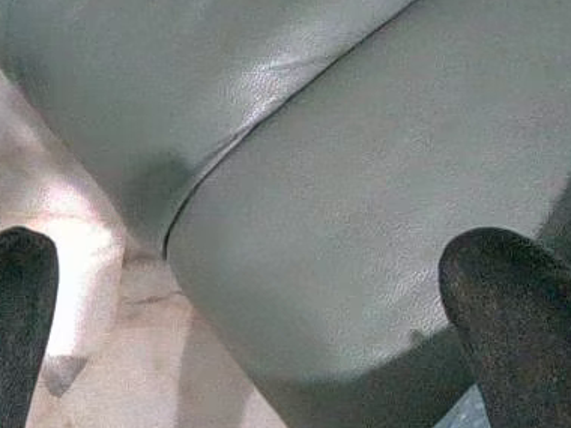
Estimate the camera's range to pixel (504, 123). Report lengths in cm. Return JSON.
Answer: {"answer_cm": 34.2}
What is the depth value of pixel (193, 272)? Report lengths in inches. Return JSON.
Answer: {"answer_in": 13.7}
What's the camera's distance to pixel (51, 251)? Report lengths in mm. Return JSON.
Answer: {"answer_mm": 98}
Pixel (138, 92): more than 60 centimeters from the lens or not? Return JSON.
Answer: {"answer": false}
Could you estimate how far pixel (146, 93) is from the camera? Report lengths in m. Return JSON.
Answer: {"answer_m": 0.324}
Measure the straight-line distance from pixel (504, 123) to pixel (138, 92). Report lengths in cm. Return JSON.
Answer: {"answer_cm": 19.6}
